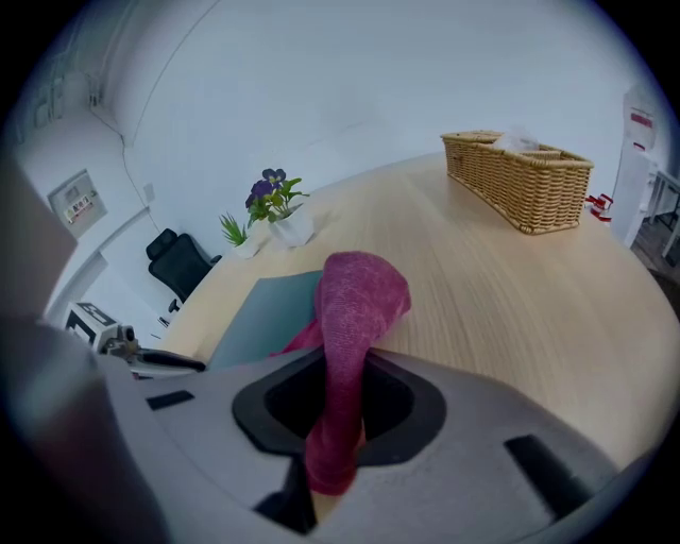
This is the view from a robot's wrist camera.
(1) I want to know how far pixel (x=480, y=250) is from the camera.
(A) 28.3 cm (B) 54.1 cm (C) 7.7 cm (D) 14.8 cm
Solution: (D) 14.8 cm
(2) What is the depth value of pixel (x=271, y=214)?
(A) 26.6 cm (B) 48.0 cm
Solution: (A) 26.6 cm
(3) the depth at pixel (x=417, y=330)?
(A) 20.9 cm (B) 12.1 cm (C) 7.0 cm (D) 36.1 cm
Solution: (B) 12.1 cm
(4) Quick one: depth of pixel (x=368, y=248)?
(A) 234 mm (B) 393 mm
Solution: (A) 234 mm
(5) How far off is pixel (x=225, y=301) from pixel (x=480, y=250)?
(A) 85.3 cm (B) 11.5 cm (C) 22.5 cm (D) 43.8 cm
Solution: (D) 43.8 cm
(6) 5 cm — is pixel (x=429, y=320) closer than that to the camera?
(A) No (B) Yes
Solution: (A) No
